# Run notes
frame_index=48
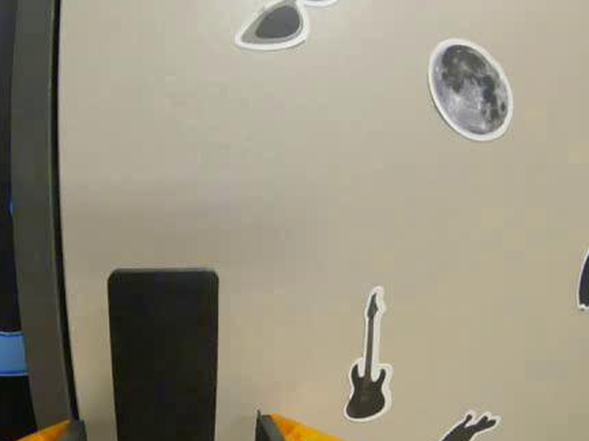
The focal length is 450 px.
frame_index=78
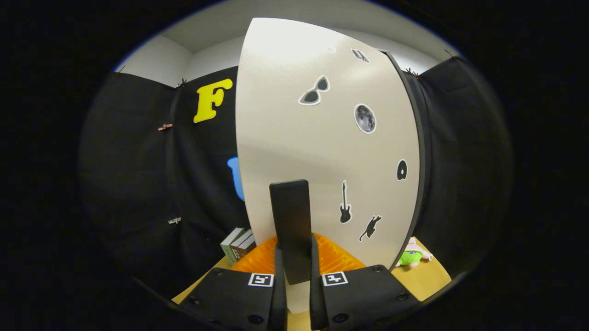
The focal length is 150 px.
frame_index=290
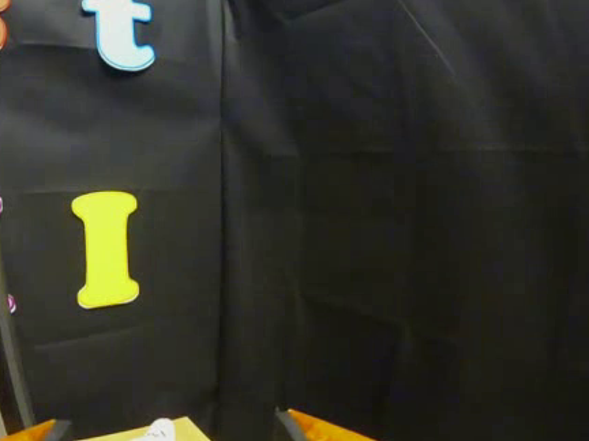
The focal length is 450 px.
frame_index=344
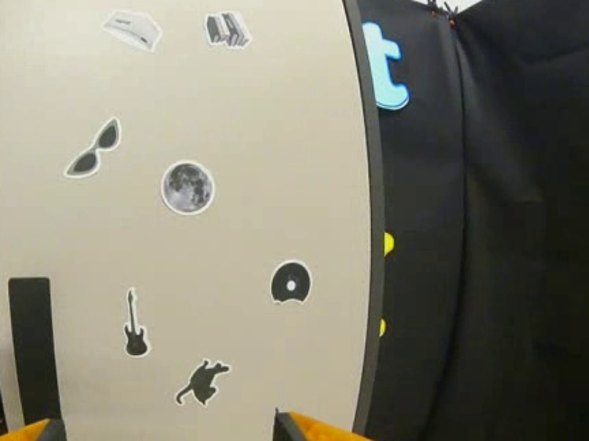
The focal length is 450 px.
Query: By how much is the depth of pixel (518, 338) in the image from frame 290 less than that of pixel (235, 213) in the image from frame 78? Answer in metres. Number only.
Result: 0.118
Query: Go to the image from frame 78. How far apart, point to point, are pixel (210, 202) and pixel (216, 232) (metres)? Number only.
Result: 0.244
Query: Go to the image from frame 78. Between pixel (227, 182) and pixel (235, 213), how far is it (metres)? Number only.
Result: 0.212
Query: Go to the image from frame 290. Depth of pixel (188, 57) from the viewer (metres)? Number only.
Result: 1.181
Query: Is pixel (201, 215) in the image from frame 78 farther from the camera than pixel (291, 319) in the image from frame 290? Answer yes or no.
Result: no
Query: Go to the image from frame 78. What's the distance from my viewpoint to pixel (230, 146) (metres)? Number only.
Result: 0.757
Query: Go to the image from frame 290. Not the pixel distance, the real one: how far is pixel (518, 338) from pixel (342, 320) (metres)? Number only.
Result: 0.446
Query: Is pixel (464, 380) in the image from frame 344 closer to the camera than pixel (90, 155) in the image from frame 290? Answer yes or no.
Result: no
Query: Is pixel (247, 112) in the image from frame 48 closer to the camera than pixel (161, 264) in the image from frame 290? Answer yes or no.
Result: yes
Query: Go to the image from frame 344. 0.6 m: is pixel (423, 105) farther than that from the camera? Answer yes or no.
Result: yes
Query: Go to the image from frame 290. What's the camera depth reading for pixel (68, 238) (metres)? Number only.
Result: 0.993
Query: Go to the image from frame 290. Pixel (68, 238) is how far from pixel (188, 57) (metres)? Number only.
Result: 0.676
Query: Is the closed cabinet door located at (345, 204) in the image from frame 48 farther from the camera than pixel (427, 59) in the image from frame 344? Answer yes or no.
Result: no
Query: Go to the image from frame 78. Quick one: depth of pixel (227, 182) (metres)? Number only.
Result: 0.777
